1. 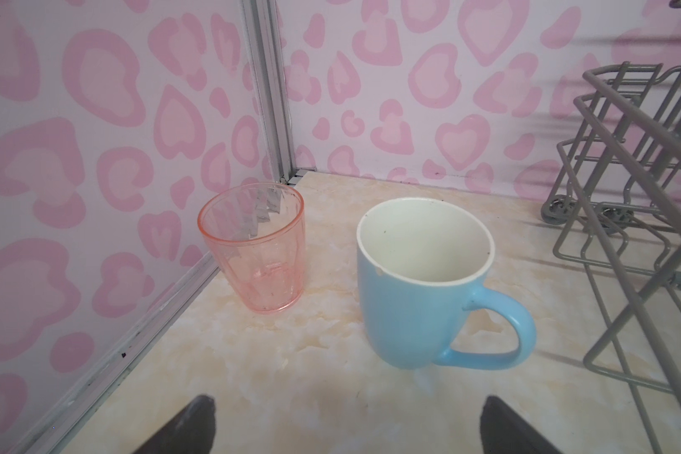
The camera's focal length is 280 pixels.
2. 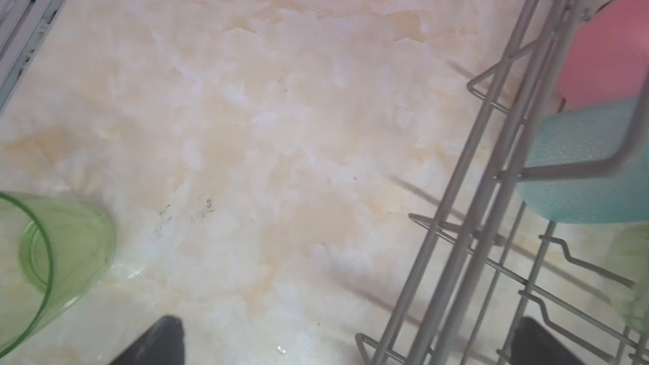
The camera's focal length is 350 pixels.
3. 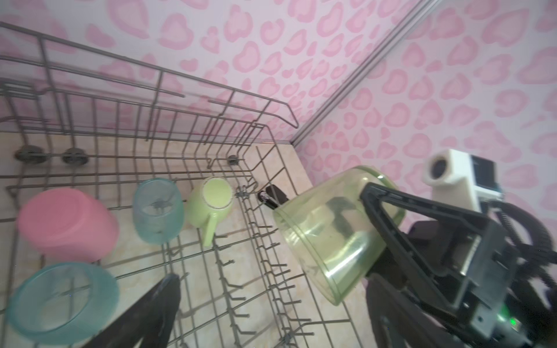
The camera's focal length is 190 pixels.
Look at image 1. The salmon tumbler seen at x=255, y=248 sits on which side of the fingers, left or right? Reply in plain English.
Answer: Left, as far as I can tell.
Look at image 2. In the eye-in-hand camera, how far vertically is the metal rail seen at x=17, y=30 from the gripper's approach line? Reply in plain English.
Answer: Offset is 1.0in up.
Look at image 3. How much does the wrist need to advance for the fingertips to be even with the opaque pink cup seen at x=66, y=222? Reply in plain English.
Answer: Around 4.4in to go.
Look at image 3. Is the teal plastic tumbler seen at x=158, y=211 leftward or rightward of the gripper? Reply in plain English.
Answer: The teal plastic tumbler seen at x=158, y=211? left.
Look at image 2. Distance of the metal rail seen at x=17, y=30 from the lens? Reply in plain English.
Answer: I'd estimate 12.5in.
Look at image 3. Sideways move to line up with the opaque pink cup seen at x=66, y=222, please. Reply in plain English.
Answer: For the opaque pink cup seen at x=66, y=222: 8.9in to the left.
